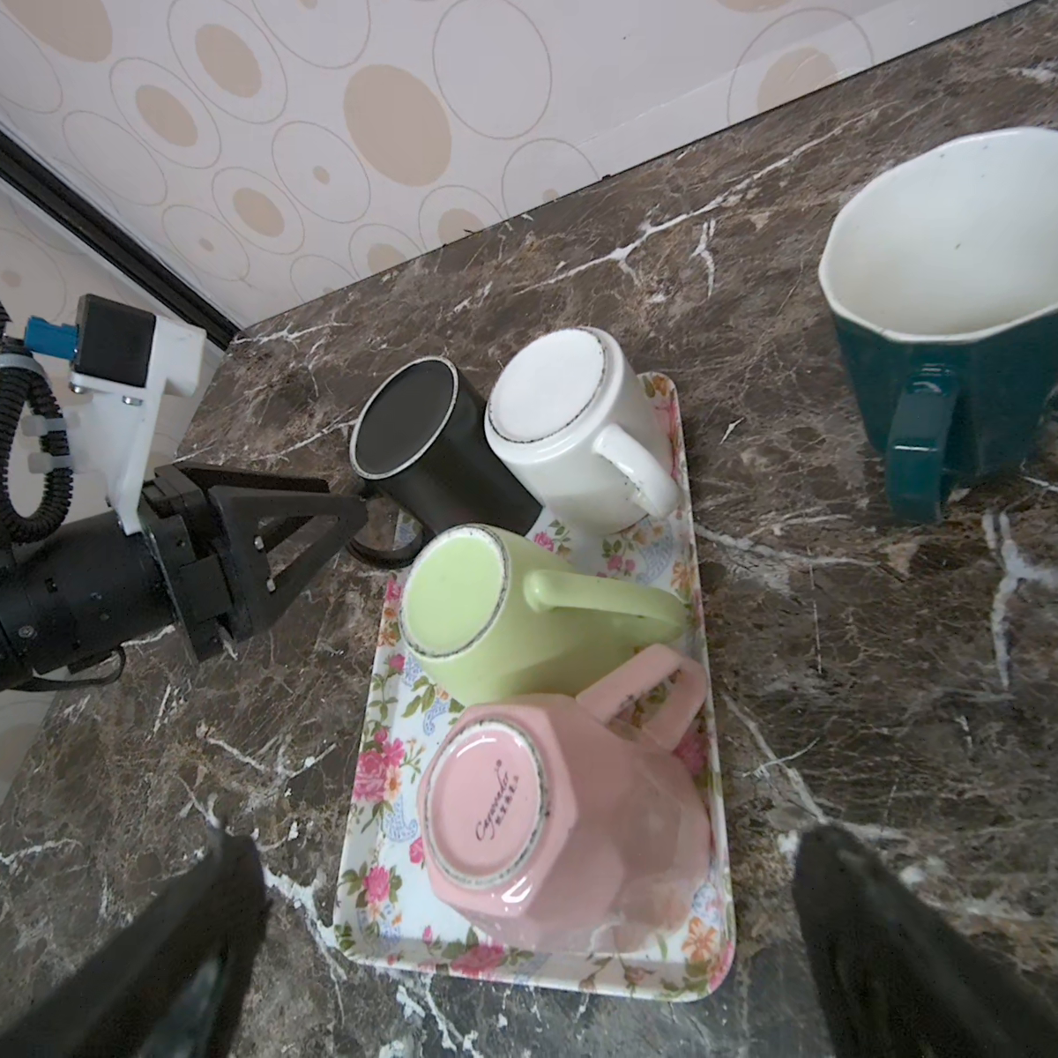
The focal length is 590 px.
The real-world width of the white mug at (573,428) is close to 3.1 in.
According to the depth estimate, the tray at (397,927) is 12.1 in from the camera.
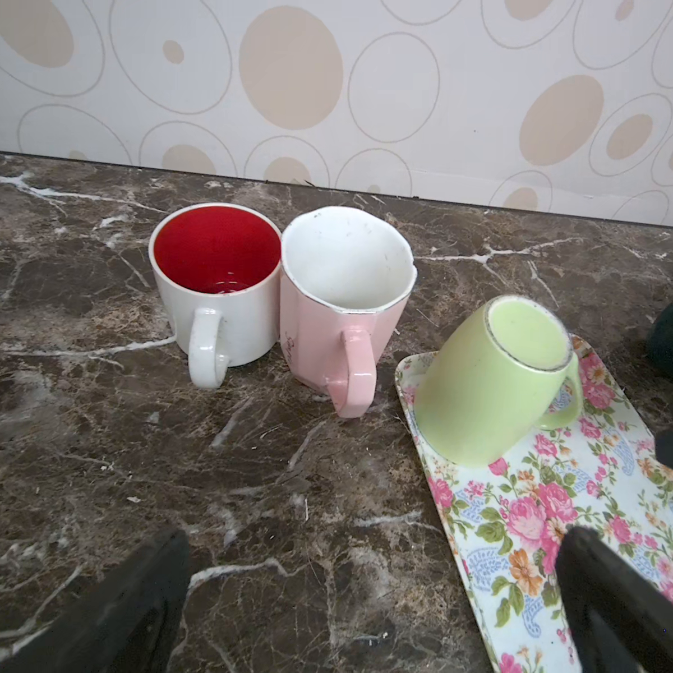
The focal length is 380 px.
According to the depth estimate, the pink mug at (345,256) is 10.4 in from the camera.
